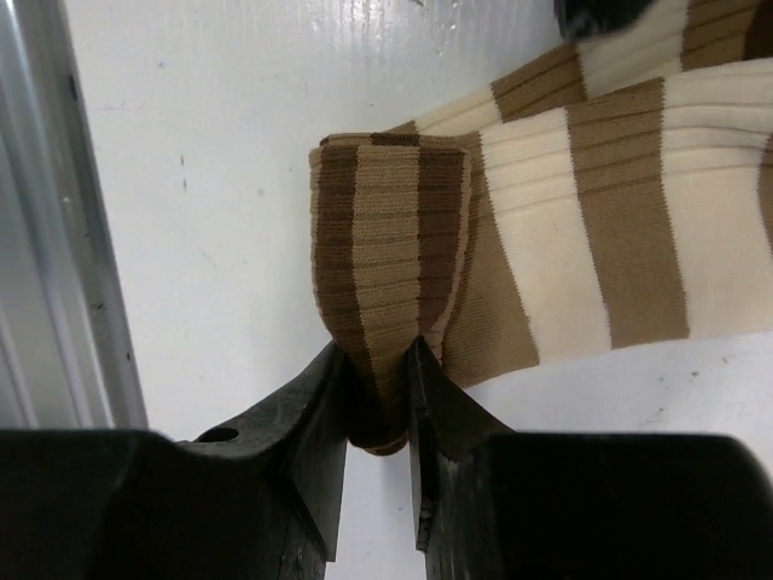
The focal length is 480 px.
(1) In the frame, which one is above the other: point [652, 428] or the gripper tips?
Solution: In the frame, the gripper tips are above point [652, 428].
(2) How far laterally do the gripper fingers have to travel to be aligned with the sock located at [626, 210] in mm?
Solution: About 69 millimeters right.
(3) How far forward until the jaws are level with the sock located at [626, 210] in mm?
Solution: Something like 20 millimeters.
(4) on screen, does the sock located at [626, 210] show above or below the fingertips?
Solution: The sock located at [626, 210] appears above the fingertips in the frame.
